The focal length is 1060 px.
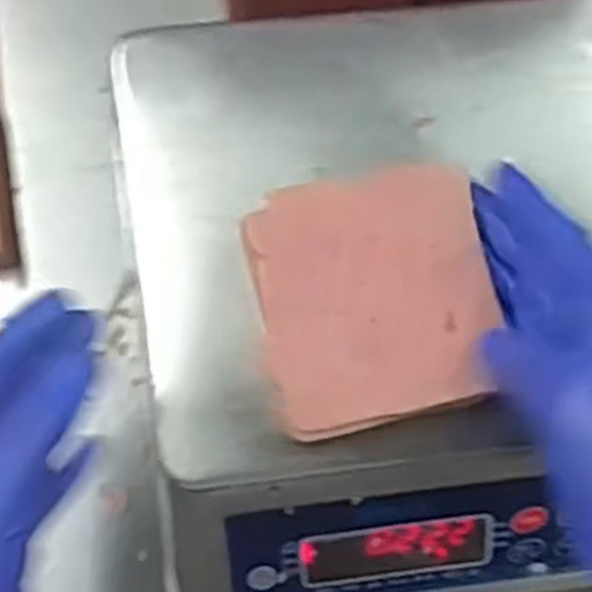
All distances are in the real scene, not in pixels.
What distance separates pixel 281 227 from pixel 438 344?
7.3cm

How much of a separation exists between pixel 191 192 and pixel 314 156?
0.174ft

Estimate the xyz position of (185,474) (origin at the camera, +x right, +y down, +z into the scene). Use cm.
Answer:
(-4.3, 7.0, 41.5)

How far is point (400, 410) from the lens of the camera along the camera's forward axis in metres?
0.39

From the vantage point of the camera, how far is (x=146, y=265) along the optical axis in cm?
44.4

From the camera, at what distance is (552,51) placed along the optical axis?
457 millimetres

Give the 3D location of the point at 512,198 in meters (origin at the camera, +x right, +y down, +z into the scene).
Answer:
(0.082, -0.036, 0.408)

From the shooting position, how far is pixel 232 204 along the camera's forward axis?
1.466 feet

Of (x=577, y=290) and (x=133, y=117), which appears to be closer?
(x=577, y=290)

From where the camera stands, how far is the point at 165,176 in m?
0.45

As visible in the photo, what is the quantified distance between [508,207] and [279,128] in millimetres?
103

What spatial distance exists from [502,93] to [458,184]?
0.06 m

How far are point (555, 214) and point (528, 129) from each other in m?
0.07

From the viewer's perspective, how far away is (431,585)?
48.0 cm

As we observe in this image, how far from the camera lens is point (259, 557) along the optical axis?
462mm

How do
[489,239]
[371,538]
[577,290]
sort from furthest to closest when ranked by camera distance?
1. [371,538]
2. [489,239]
3. [577,290]

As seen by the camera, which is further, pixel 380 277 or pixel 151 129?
pixel 151 129

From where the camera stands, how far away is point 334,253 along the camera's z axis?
40.3cm

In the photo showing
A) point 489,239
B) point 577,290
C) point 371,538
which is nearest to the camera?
point 577,290

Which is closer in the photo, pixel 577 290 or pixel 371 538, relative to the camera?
pixel 577 290

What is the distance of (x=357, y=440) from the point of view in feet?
1.41

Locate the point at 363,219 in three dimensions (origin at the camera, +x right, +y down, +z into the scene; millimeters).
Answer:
(26, -28, 408)

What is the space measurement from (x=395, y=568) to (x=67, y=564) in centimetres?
17.0
